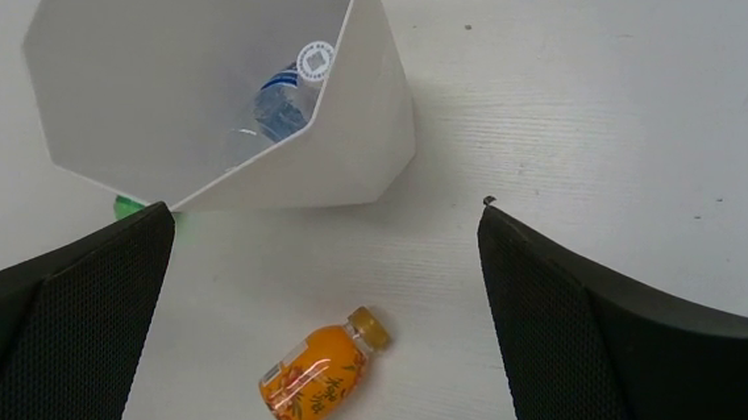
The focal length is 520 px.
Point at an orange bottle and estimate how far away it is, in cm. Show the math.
Position in the image: (302, 390)
Edges: (274, 414), (378, 322)
Size in the image = √((378 − 274)² + (414 − 322)²) = 139 px
Actual size ≈ 11.8 cm
Depth = focal length × actual size ÷ size in the image = 520 × 11.8 ÷ 139 = 44.1 cm
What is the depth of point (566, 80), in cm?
48.0
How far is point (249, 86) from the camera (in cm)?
50.0
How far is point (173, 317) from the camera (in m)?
0.569
